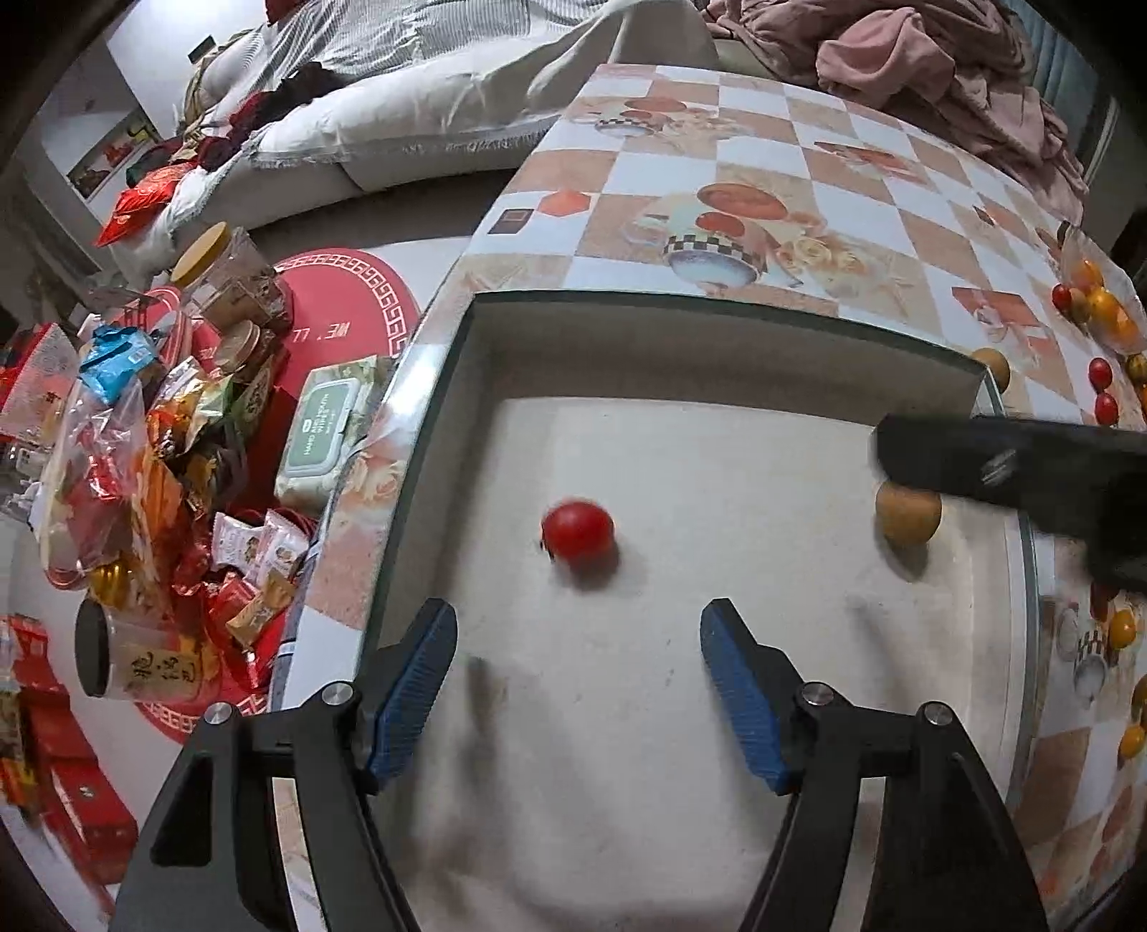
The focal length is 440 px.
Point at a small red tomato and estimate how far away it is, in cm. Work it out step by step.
Location: (575, 529)
Edges: (542, 532), (613, 529)
Apparent span = sqrt((613 - 542)**2 + (532 - 529)**2) = 71 px
Physical span ~ 2.1 cm
Depth = focal length * physical span / apparent span = 440 * 2.1 / 71 = 13.0 cm
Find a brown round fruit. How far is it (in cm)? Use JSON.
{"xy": [905, 512], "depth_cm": 11.3}
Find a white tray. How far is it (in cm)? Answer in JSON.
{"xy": [579, 788], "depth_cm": 11.4}
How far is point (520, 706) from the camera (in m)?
0.13
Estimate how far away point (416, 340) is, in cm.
19.2
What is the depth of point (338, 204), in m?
1.23
